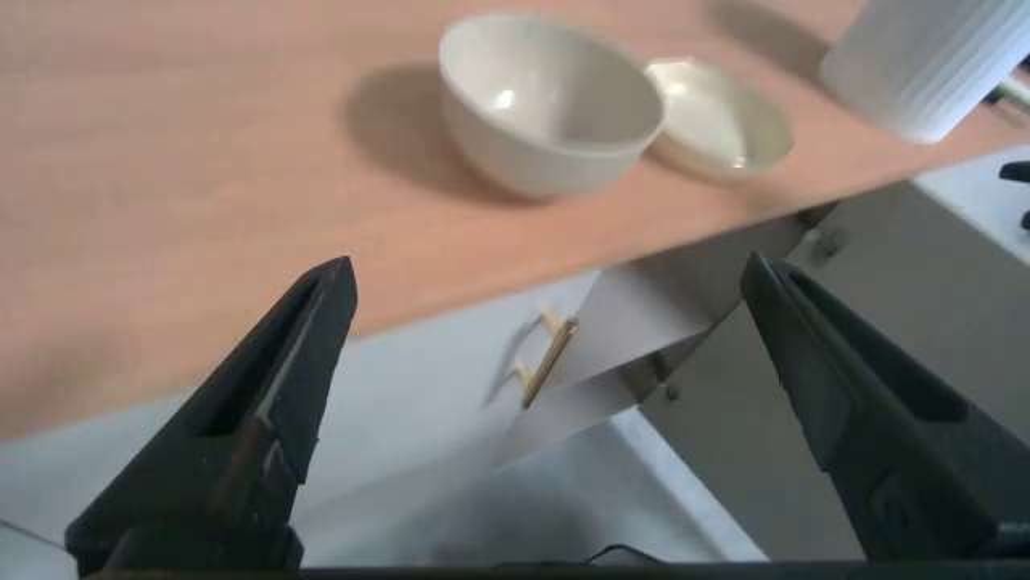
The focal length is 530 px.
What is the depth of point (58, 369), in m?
0.21
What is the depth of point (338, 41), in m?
0.42
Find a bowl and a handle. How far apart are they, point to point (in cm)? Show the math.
Bowl: at (552, 99), depth ≈ 39.3 cm
Handle: at (564, 331), depth ≈ 41.2 cm
Gap in the image plane ≈ 17.6 cm
Depth gap = 41.2 − 39.3 = 1.9 cm
Straight-line distance = √(gap in the image plane² + depth gap²) = √(17.6² + 1.9²) = 17.7 cm
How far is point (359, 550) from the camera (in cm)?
88.2
